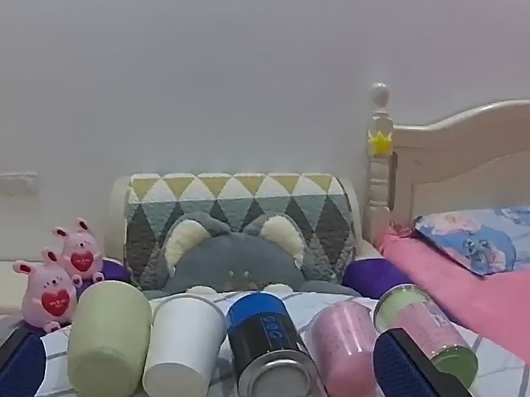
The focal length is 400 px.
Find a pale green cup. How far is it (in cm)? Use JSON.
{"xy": [110, 333], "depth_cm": 31.0}
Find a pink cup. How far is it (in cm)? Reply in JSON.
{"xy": [342, 335], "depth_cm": 30.6}
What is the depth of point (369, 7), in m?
1.114
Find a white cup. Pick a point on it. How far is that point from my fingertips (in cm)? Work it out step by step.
Where the fingertips would meet: pixel (205, 320), depth ≈ 13.1 cm
White cup: pixel (188, 333), depth ≈ 31.9 cm
Ahead = object depth − fingertip depth = 31.9 − 13.1 = 18.8 cm
Right of the fingertips ≈ -1.4 cm
Down from the fingertips ≈ 6.1 cm
Total distance = √(ahead² + right² + down²) = √(18.8² + (-1.4)² + 6.1²) = 19.8 cm
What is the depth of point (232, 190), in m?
1.149
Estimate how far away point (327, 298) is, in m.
0.502
